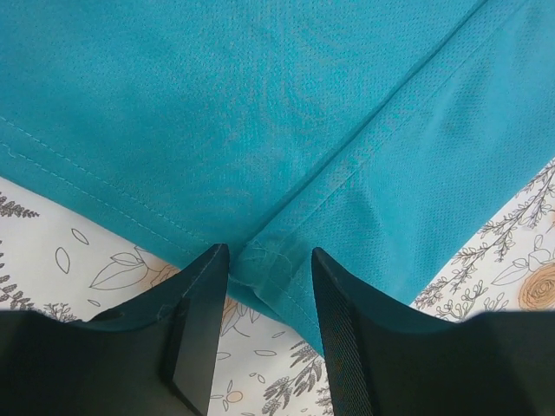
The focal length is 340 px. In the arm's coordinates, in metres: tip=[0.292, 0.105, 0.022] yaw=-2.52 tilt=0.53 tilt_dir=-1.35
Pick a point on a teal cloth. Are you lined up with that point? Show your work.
Teal cloth: at (276, 129)
Where the gripper would land: (267, 252)
Gap right in the picture: about 0.004 m
Gap up in the picture: about 0.051 m
Picture right, in the arm's axes = (cos(yaw), sin(yaw)) = (cos(-2.52), sin(-2.52)) = (-0.813, -0.582)
Picture up, in the arm's axes = (-sin(yaw), cos(yaw)) = (0.582, -0.813)
Move = gap right * picture right + gap up * picture up = 0.004 * (-0.813, -0.582) + 0.051 * (0.582, -0.813) = (0.026, -0.044) m
Target = tip + move = (0.292, 0.105) + (0.026, -0.044) = (0.318, 0.061) m
Distance to move = sqrt(0.026^2 + (-0.044)^2) = 0.051 m
Lined up (within 0.02 m)? 0.051 >= 0.02, so no
